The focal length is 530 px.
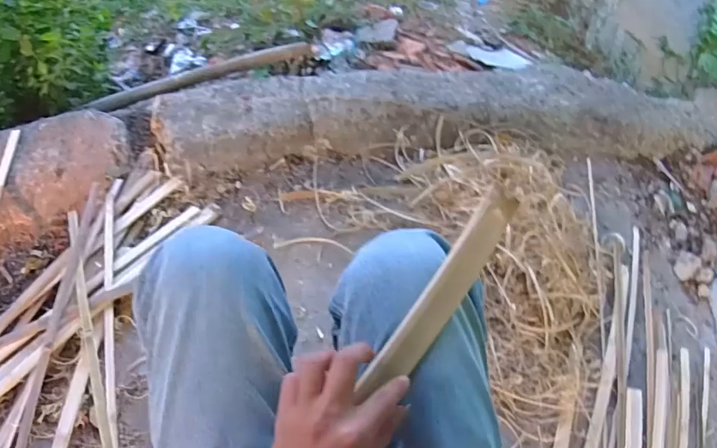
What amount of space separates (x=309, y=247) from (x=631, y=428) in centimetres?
73.3

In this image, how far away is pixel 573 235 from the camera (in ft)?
3.467

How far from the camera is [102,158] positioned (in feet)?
3.453

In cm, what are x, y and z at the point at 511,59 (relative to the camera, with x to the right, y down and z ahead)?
(67.5, -72.1, 215.5)

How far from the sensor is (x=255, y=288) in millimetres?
442

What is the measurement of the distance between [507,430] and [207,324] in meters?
0.640

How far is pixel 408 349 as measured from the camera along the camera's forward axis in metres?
0.417

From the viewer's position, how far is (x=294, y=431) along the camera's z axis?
0.346 meters

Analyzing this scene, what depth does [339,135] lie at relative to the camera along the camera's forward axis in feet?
3.903

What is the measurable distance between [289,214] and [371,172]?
0.714ft

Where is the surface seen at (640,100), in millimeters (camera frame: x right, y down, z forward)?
(836, -392, 1376)

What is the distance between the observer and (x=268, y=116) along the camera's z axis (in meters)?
1.147

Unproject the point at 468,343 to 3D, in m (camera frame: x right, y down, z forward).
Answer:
(0.098, 0.100, 0.448)

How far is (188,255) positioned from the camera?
0.429 m

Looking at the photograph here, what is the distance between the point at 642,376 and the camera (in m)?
0.946

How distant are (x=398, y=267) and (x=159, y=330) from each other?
0.213m
